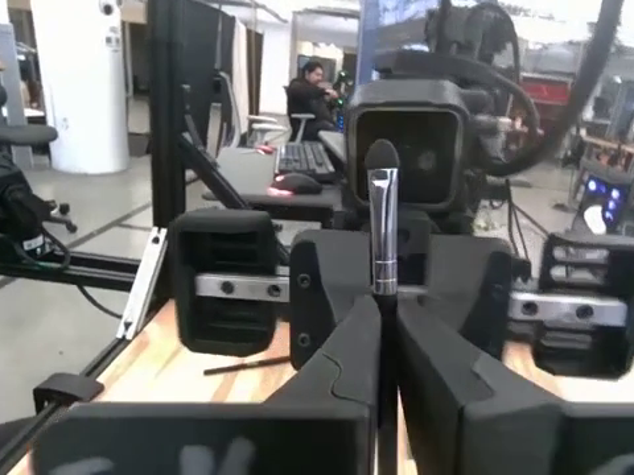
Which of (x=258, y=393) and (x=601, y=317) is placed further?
(x=258, y=393)

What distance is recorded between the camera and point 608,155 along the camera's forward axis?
4073 millimetres

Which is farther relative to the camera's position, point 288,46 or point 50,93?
point 288,46

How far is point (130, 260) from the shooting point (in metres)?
0.692

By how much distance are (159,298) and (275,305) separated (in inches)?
19.05

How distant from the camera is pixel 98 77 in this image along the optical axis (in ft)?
12.417

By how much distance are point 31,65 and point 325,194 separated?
161.22 inches

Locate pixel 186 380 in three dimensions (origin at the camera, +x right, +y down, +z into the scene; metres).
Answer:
(-0.141, 0.156, 0.474)

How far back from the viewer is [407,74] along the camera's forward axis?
0.708ft

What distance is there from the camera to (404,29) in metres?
1.045

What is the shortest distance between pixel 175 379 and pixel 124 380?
0.167ft

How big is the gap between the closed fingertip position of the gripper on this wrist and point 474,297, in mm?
54

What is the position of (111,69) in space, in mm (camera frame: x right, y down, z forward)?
(-1776, -1462, 3829)

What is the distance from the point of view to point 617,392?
19.77 inches

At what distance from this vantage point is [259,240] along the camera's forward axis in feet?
0.558

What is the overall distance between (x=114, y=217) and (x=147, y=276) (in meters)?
3.024

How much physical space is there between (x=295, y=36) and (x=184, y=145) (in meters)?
4.317

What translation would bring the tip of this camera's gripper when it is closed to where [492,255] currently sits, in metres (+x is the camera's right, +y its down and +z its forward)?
(0.045, -0.013, 0.043)

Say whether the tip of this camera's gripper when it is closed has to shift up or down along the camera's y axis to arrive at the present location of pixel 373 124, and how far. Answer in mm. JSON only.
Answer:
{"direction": "up", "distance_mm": 63}

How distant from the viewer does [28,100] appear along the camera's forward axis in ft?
12.966

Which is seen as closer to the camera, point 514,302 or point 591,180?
point 514,302

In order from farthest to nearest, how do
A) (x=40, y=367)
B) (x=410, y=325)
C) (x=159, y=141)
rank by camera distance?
(x=40, y=367) → (x=159, y=141) → (x=410, y=325)

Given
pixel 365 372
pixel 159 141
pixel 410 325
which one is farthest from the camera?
pixel 159 141

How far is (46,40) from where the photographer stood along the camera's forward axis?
359.5 cm

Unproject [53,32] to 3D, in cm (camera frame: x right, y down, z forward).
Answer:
(-212.3, -166.1, 359.0)

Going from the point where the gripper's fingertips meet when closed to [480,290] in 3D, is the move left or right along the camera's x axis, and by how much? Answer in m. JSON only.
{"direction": "right", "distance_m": 0.040}

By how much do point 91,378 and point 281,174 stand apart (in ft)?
2.231
